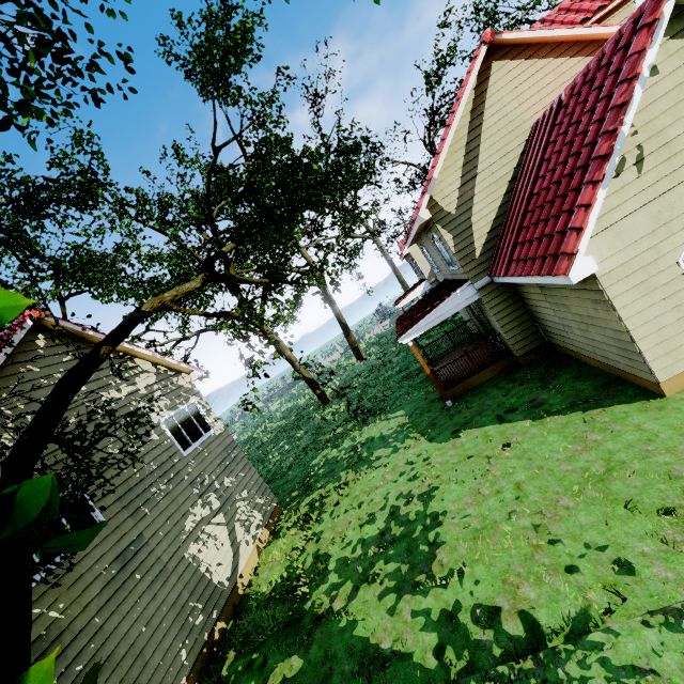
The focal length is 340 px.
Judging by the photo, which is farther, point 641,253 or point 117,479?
point 117,479

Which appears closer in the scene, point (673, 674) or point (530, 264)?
point (673, 674)

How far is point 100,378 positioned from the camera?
32.0 feet

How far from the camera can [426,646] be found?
5.40m

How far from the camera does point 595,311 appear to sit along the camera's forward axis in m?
7.48

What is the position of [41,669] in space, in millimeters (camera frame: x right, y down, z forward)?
(-639, 696, 727)

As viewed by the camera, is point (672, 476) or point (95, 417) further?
point (95, 417)

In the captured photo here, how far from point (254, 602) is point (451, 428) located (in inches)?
295

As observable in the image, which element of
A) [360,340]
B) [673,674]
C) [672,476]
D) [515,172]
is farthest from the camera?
[360,340]

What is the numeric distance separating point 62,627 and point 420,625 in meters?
6.46

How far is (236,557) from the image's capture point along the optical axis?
1034cm

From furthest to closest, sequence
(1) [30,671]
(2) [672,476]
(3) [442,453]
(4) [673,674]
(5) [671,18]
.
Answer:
(3) [442,453], (5) [671,18], (2) [672,476], (4) [673,674], (1) [30,671]

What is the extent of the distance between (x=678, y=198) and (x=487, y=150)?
6.05 meters

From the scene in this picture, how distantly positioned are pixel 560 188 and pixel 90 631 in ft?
43.0

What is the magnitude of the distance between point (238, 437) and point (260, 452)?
13.0 m

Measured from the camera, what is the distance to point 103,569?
727 cm

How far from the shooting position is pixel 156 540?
857cm

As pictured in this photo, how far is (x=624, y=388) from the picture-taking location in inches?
311

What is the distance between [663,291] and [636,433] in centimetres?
278

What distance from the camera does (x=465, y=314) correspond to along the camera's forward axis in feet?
59.5

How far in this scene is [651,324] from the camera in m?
6.71

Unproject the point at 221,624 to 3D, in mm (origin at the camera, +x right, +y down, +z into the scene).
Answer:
(-3104, 7297, 8828)

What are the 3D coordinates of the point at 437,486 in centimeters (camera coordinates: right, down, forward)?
(247, 373, 882)
